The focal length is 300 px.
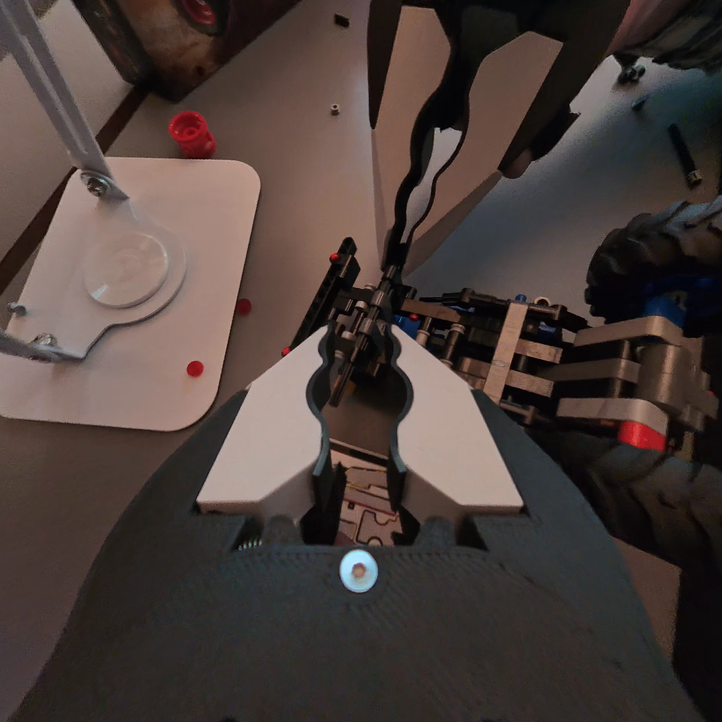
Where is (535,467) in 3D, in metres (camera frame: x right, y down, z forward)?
(0.040, 0.025, 0.070)

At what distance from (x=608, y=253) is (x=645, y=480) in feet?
0.273

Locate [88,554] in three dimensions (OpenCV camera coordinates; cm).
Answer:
(-16.7, 11.9, 18.6)

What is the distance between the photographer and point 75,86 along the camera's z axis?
11.78 inches

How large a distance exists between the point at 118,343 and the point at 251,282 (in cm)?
10.4

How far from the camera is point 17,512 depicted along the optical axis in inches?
7.64

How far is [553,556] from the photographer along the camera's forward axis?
55 mm

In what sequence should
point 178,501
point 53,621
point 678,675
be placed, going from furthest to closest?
1. point 53,621
2. point 678,675
3. point 178,501

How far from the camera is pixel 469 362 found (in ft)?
0.461

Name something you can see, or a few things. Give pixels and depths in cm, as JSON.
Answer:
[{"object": "red wheel hub", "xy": [191, 134], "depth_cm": 26.0}]

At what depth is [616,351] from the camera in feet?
0.367

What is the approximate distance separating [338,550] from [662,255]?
0.437ft

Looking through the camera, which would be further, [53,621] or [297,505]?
[53,621]

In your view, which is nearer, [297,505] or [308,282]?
[297,505]

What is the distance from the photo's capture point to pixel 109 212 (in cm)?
24.6

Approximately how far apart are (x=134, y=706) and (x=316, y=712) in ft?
0.073

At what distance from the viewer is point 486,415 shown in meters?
0.084

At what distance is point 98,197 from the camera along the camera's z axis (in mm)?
236
